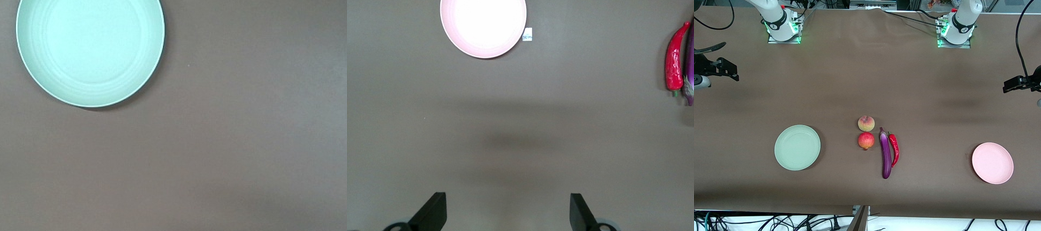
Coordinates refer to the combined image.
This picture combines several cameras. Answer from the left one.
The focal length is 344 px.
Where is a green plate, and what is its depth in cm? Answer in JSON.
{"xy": [91, 26], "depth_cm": 53.5}
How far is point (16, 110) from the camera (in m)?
0.570
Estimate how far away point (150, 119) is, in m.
0.559
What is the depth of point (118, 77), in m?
0.544
